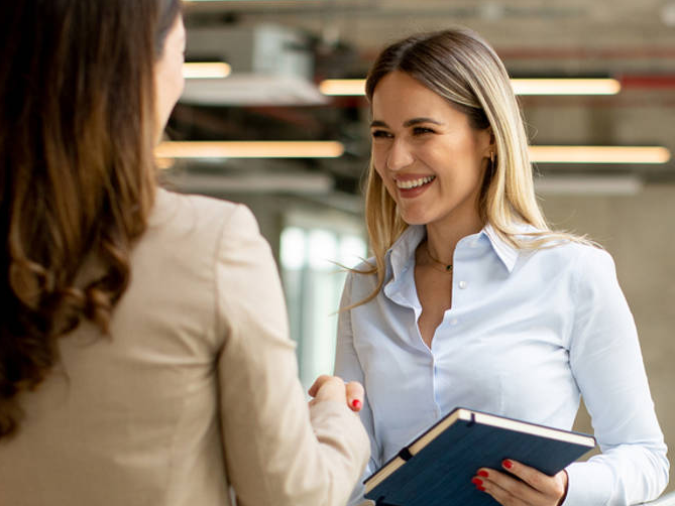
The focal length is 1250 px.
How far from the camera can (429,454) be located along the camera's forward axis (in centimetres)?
155

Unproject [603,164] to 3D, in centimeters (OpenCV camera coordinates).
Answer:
(257, -85, 1191)

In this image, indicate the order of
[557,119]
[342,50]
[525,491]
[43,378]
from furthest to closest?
[557,119] → [342,50] → [525,491] → [43,378]

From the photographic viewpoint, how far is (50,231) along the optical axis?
3.53 feet

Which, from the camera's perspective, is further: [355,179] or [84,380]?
[355,179]

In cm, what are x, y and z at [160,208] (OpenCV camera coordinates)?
(-16, -4, 113)

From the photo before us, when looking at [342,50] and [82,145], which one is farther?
[342,50]

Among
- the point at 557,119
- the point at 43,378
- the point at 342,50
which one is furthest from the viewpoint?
the point at 557,119

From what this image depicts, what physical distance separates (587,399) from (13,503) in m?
1.00

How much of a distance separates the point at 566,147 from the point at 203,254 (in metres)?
9.91

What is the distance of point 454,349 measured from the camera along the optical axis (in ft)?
5.96

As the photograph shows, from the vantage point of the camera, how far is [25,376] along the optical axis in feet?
3.53

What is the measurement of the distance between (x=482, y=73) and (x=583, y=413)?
10772 millimetres

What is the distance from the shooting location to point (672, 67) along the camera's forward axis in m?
12.6

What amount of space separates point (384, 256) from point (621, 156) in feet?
31.6

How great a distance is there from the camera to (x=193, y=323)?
3.56ft

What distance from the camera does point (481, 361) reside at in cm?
179

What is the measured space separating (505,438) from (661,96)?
12.5 metres

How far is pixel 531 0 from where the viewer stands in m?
10.7

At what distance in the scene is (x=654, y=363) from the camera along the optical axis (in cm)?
1406

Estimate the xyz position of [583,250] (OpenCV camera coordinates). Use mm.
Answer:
(368, -4, 1847)

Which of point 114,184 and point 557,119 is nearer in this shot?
point 114,184

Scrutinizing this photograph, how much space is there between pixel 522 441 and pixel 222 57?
20.8 ft
